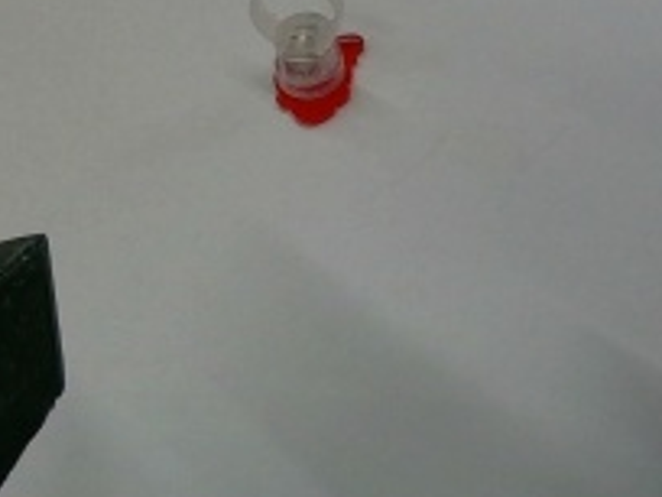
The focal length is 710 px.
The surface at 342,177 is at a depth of 153 millimeters.
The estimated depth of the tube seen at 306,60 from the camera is 157 millimeters.
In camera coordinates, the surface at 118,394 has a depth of 136 millimeters.
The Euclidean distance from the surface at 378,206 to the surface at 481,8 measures 63 millimeters.
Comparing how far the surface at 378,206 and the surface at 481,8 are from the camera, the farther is the surface at 481,8.
